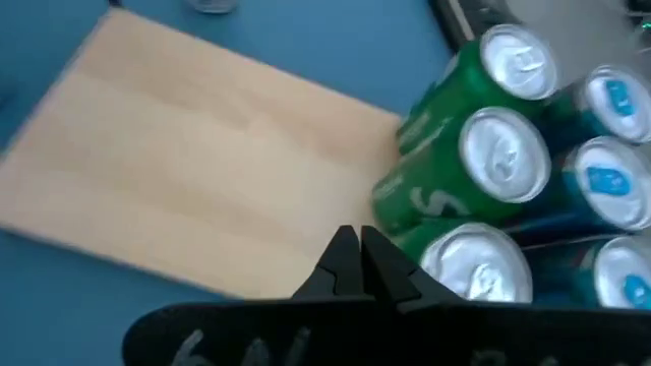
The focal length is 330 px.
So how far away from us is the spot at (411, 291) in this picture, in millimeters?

65 mm

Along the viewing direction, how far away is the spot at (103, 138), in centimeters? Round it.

24 cm

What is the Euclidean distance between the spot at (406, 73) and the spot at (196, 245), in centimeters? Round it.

30 cm

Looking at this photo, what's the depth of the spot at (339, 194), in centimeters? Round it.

27 cm

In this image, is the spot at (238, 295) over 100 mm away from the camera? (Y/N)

Y

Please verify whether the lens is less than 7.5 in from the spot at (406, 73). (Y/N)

N

